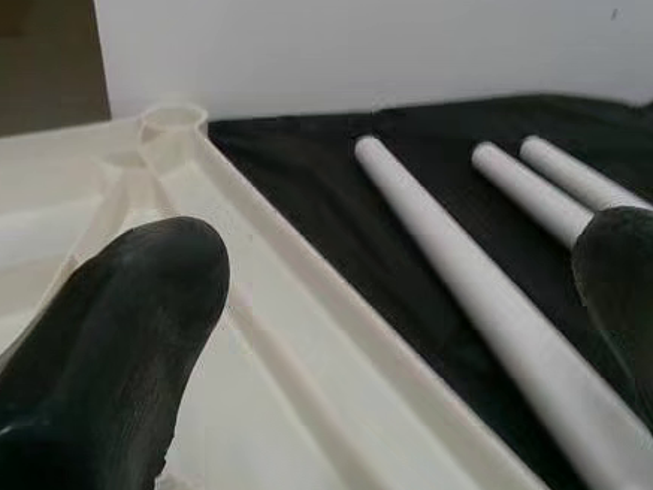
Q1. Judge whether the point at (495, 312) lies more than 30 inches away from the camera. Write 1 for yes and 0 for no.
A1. 0

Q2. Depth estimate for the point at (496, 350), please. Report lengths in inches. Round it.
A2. 12 inches

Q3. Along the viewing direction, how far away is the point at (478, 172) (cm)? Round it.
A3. 53 centimetres

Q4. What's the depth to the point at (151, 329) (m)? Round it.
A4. 0.08 metres

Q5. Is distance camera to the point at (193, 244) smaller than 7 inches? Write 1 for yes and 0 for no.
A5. 1

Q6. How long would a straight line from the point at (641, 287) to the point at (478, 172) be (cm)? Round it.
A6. 46 centimetres

